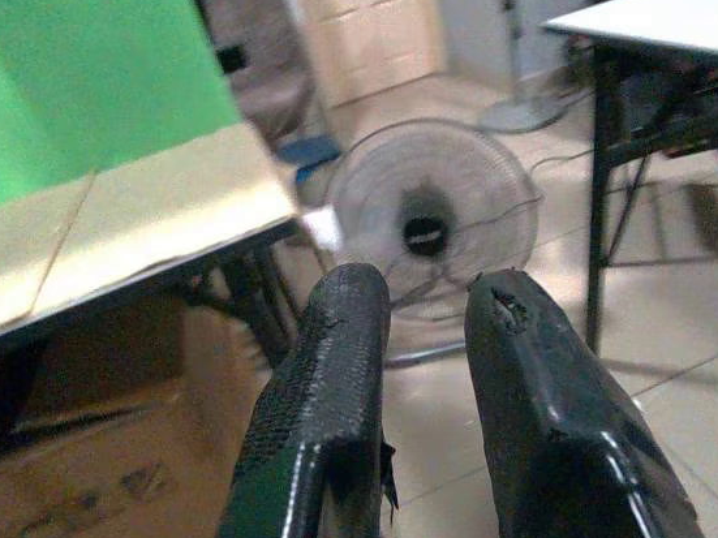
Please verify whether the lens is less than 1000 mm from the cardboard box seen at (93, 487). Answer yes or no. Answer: yes
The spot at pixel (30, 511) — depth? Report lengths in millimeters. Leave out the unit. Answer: 601
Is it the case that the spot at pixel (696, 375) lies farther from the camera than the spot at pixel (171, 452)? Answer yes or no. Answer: yes
